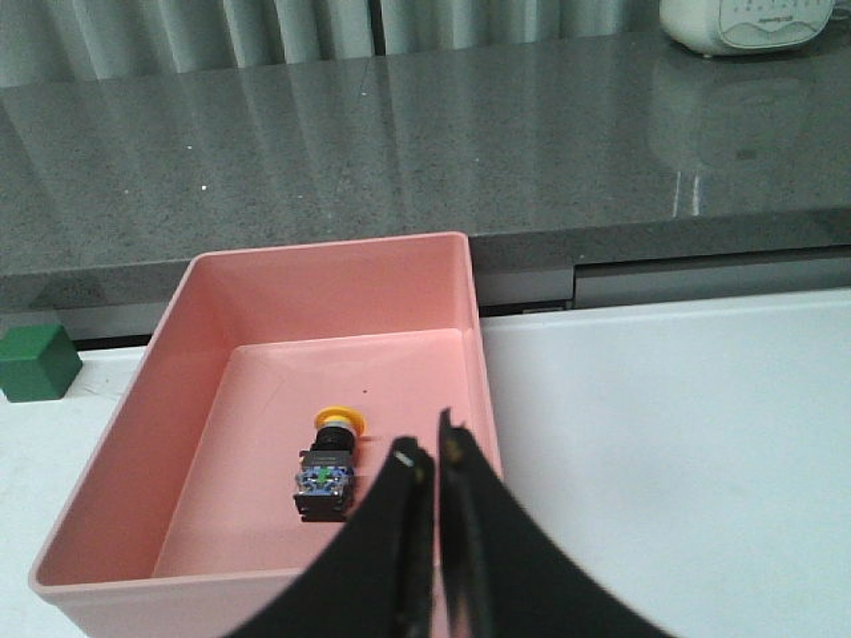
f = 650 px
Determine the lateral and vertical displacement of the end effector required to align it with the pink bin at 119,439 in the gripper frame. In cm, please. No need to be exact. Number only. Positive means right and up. (-19, -15)
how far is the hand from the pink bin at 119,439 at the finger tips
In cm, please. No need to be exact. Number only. 35
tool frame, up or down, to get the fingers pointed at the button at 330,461 down
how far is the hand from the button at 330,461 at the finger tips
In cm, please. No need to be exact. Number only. 35
